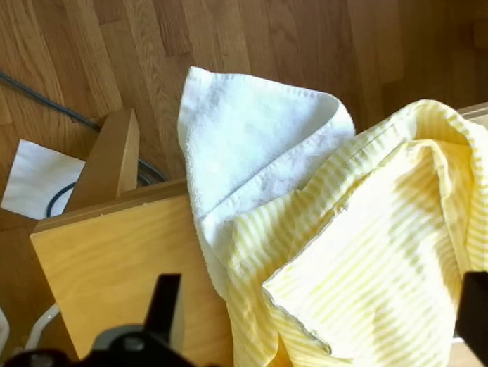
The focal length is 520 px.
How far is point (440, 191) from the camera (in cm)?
41.6
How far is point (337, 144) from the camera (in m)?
0.41
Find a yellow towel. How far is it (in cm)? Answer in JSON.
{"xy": [409, 213], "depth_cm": 42.6}
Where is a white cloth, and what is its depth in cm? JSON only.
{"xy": [46, 169], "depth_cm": 111.3}
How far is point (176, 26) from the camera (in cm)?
105.7
